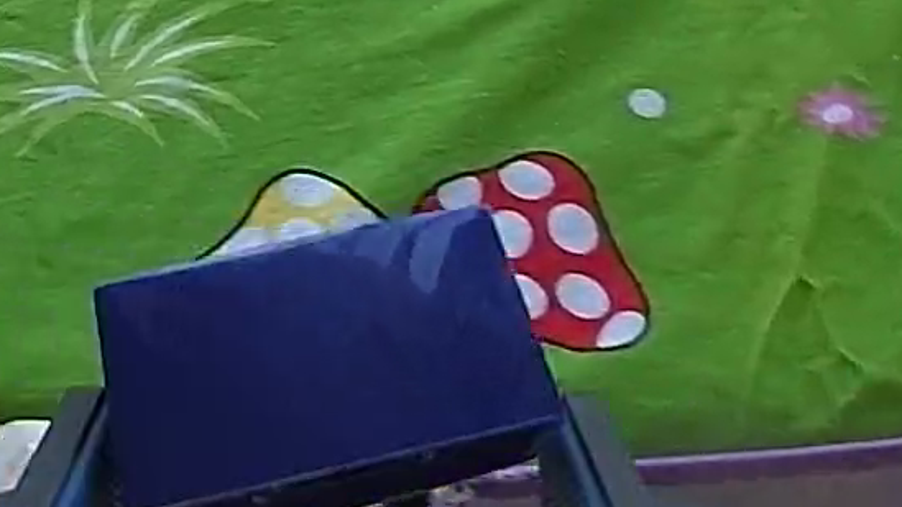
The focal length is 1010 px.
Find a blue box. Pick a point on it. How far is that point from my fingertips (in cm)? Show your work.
Where the fingertips would meet: pixel (345, 424), depth ≈ 12.9 cm
Blue box: pixel (362, 368), depth ≈ 10.4 cm
Ahead = object depth - fingertip depth = 10.4 - 12.9 = -2.5 cm
Right of the fingertips ≈ 0.2 cm
Down from the fingertips ≈ -1.3 cm
Distance = sqrt(ahead^2 + right^2 + down^2) = sqrt((-2.5)^2 + 0.2^2 + (-1.3)^2) = 2.8 cm
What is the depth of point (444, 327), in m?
0.107
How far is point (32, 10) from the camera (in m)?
0.309
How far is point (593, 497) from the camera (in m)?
0.090
